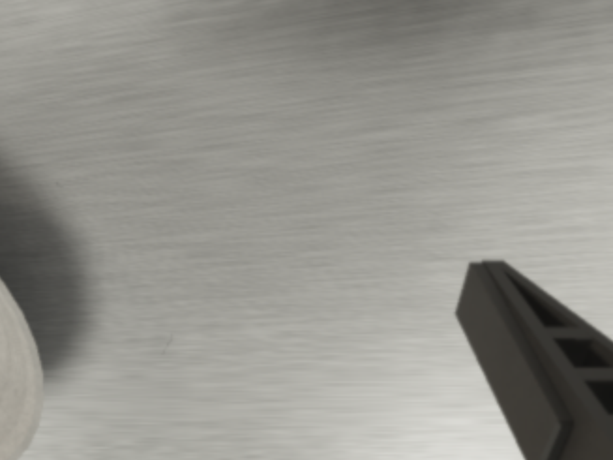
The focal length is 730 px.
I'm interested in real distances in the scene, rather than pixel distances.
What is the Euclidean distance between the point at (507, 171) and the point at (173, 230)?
104 mm
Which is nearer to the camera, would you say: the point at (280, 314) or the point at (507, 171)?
the point at (507, 171)
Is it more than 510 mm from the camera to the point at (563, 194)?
no
